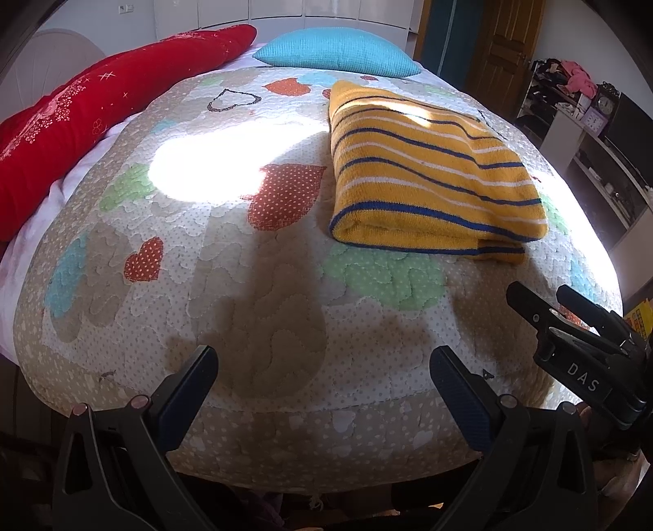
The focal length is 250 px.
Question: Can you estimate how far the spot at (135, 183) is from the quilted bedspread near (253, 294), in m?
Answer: My estimate is 0.223 m.

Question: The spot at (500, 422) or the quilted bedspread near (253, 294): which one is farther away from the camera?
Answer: I think the quilted bedspread near (253, 294).

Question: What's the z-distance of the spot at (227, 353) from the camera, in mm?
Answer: It's about 132 mm away.

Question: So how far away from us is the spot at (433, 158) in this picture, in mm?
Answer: Estimated at 185 mm.

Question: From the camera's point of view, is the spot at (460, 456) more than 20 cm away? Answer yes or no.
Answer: No.

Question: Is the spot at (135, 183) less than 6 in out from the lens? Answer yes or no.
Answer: No.

